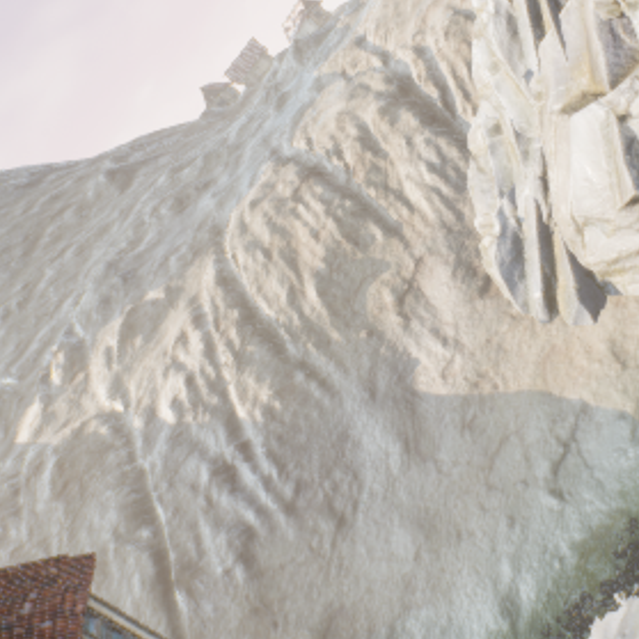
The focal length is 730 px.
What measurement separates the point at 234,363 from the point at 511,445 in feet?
64.3

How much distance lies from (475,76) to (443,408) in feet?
53.7

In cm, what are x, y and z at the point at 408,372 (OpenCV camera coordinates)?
(426, 222, 3459)

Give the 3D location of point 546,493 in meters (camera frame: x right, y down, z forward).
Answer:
(7.71, 5.66, 25.31)

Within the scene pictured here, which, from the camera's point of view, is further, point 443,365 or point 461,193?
point 461,193

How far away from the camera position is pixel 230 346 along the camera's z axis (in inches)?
1758

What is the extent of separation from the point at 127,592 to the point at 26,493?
16244mm

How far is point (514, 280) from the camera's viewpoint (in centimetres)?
3087

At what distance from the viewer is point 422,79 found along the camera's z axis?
42125 mm

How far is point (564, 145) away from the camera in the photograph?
88.8 ft

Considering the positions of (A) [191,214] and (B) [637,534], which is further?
(A) [191,214]

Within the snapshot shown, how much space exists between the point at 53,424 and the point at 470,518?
37974mm

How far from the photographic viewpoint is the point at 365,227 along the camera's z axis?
4120cm

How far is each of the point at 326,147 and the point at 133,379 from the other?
2027 cm

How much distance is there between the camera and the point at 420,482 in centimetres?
3077

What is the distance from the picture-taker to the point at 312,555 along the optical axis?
1298 inches

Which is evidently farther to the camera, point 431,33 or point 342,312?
point 431,33

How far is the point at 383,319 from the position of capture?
3732cm

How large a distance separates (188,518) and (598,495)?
21.8 meters

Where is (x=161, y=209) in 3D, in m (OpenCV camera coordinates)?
(-15.05, -11.12, 72.63)

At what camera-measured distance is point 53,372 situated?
6302 centimetres

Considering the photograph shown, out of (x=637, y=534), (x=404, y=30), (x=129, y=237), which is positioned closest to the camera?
(x=637, y=534)

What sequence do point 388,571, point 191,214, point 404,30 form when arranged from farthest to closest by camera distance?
point 191,214 → point 404,30 → point 388,571
